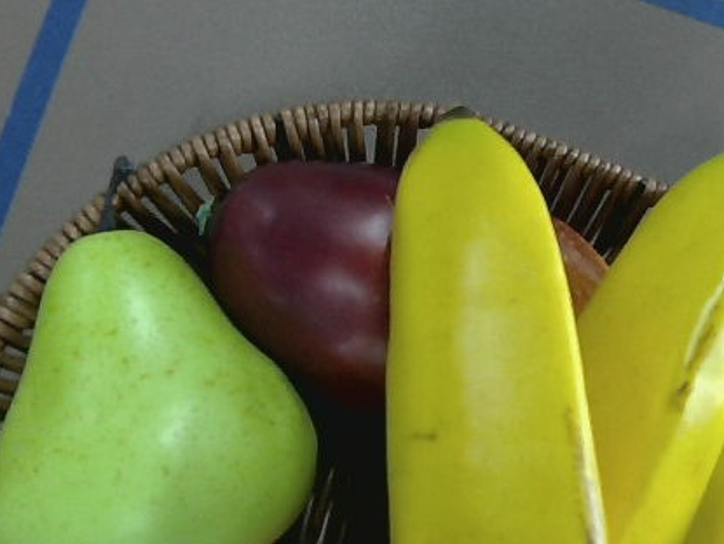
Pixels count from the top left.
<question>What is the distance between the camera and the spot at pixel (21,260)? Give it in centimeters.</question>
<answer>25.2</answer>
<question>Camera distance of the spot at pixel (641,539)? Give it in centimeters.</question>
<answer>15.2</answer>
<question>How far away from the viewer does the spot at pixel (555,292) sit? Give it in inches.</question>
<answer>5.9</answer>
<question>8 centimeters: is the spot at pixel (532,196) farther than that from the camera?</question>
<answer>Yes.</answer>
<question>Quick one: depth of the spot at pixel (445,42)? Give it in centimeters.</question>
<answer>26.9</answer>
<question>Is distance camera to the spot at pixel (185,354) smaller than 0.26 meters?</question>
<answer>Yes.</answer>
